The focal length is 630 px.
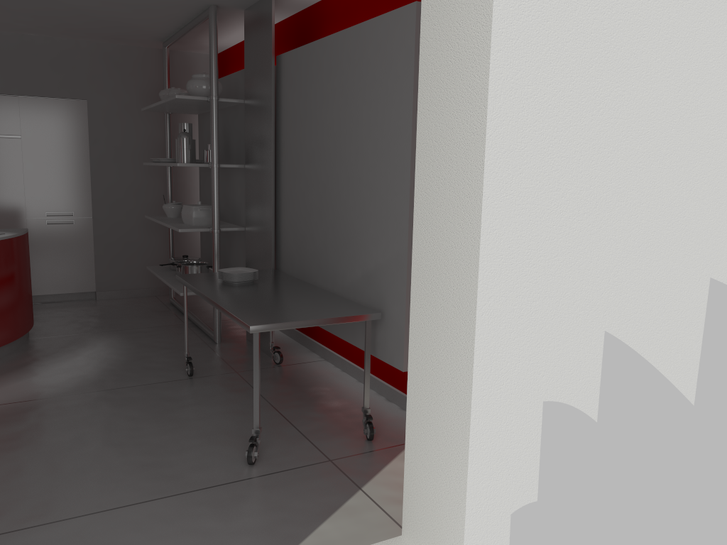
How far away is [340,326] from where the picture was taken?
383cm

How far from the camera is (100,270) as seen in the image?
6.57 m

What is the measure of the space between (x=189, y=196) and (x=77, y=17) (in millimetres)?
2171

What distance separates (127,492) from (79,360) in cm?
210

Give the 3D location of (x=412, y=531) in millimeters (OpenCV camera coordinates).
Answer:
(149, 783, 1901)

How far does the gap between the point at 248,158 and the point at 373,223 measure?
191cm

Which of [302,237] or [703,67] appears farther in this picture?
[302,237]

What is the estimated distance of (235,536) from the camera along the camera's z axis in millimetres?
2446

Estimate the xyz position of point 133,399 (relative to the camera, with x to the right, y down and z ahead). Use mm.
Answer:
(-1404, 774, 3847)

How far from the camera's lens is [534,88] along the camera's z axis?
1.55m

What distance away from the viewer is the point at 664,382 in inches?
78.5

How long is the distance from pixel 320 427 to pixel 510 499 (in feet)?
6.19

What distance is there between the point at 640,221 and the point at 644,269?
15 centimetres

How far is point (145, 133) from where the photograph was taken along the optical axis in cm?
658

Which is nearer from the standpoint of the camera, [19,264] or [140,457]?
[140,457]

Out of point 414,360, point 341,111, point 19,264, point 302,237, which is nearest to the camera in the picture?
point 414,360

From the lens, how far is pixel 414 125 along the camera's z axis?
9.95 ft

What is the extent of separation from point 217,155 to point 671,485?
3.85 meters

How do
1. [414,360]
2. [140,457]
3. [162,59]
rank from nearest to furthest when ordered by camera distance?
[414,360]
[140,457]
[162,59]

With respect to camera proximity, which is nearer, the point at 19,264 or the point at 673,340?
the point at 673,340

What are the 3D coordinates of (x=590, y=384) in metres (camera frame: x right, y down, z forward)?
(0.66, 0.32, 1.82)

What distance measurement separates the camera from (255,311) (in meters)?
3.24

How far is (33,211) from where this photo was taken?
6.19 m
